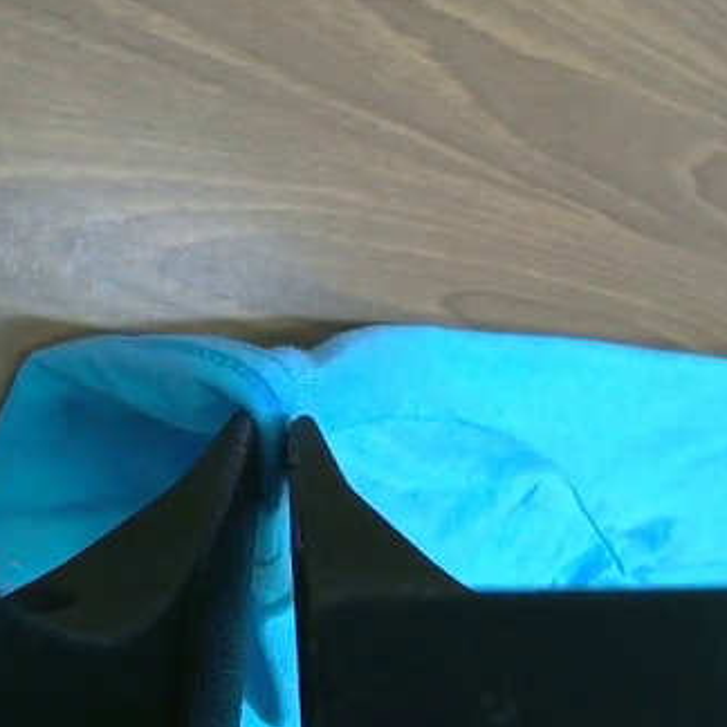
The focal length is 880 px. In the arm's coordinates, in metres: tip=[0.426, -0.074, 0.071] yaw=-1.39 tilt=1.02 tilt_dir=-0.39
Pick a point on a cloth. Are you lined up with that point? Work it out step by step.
Cloth: at (541, 461)
Going straight down, the gripper lands at: (176, 413)
Error right in the image ~ 0.150 m
Error up in the image ~ -0.037 m
Image right, in the arm's axes = (cos(yaw), sin(yaw)) = (cos(-1.39), sin(-1.39)) = (0.180, -0.984)
Image up, in the arm's axes = (-sin(yaw), cos(yaw)) = (0.984, 0.180)
Move = error right * image right + error up * image up = 0.150 * (0.180, -0.984) + (-0.037) * (0.984, 0.180) = (-0.009, -0.154) m
Target = tip + move = (0.426, -0.074) + (-0.009, -0.154) = (0.417, -0.228) m
Length of the move = sqrt((-0.009)**2 + (-0.154)**2) = 0.154 m
Lined up (within 0.02 m)? 0.154 >= 0.02, so no
